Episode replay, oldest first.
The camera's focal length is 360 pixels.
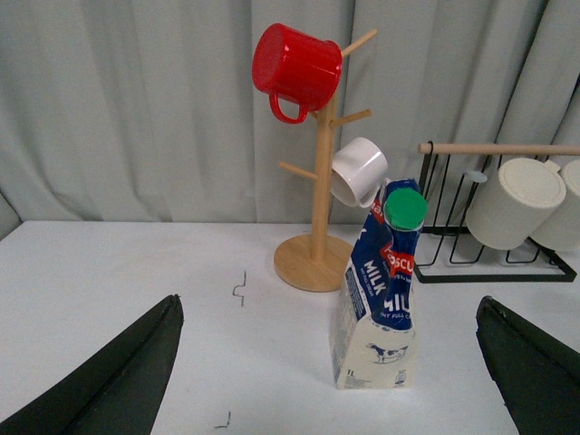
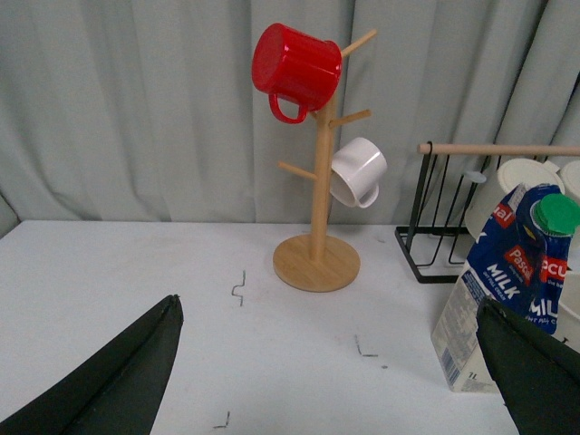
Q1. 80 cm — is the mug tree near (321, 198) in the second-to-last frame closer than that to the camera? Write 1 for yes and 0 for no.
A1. 1

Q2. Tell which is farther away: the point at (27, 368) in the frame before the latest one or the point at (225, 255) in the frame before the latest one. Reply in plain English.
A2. Measured from the camera, the farther of the point at (27, 368) in the frame before the latest one and the point at (225, 255) in the frame before the latest one is the point at (225, 255) in the frame before the latest one.

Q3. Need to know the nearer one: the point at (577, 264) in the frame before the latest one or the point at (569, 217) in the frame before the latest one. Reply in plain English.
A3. Of the point at (577, 264) in the frame before the latest one and the point at (569, 217) in the frame before the latest one, the camera is closer to the point at (569, 217) in the frame before the latest one.

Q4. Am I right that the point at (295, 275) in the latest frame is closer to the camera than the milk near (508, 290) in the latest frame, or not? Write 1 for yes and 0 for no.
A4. 0

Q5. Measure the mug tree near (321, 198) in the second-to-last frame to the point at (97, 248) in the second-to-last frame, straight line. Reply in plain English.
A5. The distance separating the mug tree near (321, 198) in the second-to-last frame and the point at (97, 248) in the second-to-last frame is roughly 35.9 cm.

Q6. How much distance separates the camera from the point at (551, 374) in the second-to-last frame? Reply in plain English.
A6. The z-distance from the camera to the point at (551, 374) in the second-to-last frame is 7.5 cm.

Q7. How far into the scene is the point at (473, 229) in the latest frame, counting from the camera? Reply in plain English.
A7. The estimated depth of the point at (473, 229) in the latest frame from the camera is 48.2 cm.

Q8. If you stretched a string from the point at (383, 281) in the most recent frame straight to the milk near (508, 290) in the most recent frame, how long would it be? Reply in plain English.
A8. The distance from the point at (383, 281) in the most recent frame to the milk near (508, 290) in the most recent frame is 20.3 cm.

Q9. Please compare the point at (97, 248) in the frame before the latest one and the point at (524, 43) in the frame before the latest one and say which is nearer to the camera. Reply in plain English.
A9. Of the point at (97, 248) in the frame before the latest one and the point at (524, 43) in the frame before the latest one, the lower depth value goes to the point at (524, 43) in the frame before the latest one.

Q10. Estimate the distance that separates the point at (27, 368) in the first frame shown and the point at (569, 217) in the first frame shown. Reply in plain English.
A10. The vector from the point at (27, 368) in the first frame shown to the point at (569, 217) in the first frame shown has a length of 63.3 cm.

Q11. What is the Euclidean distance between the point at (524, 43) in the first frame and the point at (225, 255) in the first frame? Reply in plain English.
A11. Going straight from the point at (524, 43) in the first frame to the point at (225, 255) in the first frame covers 49.5 cm.

